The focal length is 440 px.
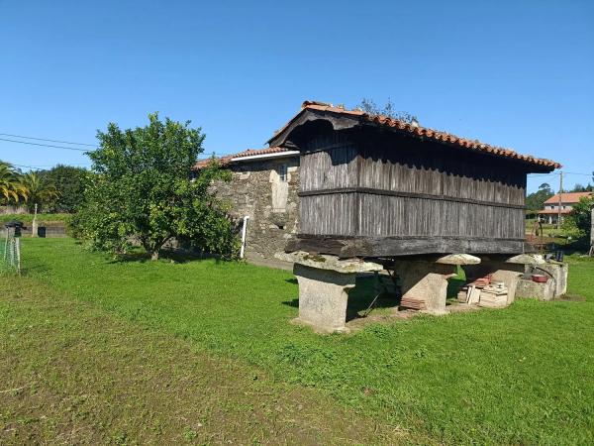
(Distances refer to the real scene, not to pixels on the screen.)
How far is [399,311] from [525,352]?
3.03 meters

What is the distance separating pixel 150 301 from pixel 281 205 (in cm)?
612

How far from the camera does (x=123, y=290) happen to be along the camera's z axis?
988 centimetres

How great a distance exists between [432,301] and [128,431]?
656cm

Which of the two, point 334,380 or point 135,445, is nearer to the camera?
point 135,445

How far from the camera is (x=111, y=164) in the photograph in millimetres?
13656

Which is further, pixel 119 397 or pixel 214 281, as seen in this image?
pixel 214 281

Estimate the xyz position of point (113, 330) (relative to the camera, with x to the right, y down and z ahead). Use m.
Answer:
(-2.85, 1.67, 6.76)

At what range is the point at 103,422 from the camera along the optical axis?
3.90m

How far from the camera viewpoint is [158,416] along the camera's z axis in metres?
4.05

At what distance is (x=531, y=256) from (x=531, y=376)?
5.72 metres

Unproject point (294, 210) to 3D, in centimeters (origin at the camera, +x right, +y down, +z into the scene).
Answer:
(-8, -38, 1353)

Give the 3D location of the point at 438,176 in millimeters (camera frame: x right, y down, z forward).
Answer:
(2645, -863, 8172)

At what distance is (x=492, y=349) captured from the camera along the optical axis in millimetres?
6336

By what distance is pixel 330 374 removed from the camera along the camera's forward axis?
5152mm

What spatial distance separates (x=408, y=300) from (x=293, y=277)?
14.5 ft

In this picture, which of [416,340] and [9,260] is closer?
[416,340]

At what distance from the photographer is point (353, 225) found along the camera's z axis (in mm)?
6859

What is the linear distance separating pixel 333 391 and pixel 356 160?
3591 millimetres

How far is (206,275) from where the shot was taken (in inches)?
489

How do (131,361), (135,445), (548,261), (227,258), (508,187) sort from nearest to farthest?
(135,445) < (131,361) < (508,187) < (548,261) < (227,258)

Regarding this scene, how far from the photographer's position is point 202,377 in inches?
198

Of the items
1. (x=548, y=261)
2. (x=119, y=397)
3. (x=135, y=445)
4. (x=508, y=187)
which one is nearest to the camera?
(x=135, y=445)
